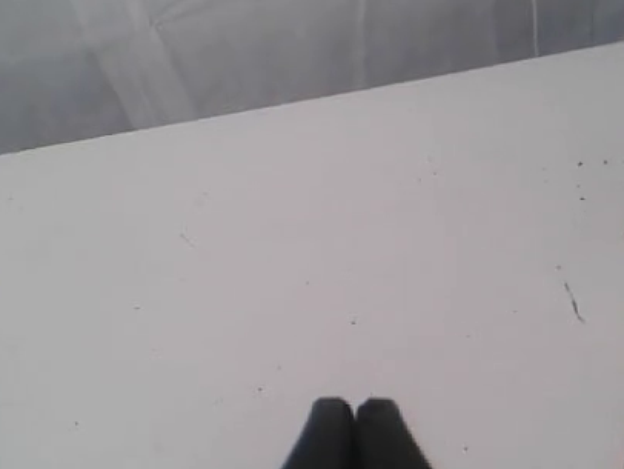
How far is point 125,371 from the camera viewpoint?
44.7 cm

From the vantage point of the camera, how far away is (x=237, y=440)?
1.278 ft

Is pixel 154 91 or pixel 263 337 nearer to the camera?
pixel 263 337

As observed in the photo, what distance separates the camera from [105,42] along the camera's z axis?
657mm

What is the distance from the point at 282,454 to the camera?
377 millimetres

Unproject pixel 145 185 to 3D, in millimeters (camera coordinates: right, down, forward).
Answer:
(-131, -39, 604)

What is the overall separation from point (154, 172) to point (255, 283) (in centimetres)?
17.9

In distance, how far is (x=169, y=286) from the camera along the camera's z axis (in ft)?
1.637

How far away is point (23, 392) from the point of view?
17.76 inches

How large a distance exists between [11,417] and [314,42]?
1.288 ft

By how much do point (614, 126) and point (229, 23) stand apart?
32.3 cm

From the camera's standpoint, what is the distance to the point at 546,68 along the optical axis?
2.029 ft

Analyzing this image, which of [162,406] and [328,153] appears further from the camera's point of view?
[328,153]

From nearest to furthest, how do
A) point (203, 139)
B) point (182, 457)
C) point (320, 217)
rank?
point (182, 457), point (320, 217), point (203, 139)

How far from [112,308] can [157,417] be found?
0.105m

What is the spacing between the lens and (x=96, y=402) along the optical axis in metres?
0.433

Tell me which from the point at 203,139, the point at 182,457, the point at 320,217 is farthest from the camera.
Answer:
the point at 203,139

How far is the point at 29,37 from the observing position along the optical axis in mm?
652

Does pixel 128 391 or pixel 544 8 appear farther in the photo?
pixel 544 8

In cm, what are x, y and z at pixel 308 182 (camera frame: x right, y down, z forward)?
(-0.3, -3.9, 56.1)

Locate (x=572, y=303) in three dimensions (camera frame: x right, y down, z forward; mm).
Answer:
(144, 38, 414)

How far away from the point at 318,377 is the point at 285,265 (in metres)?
0.103

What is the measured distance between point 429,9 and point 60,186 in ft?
1.117
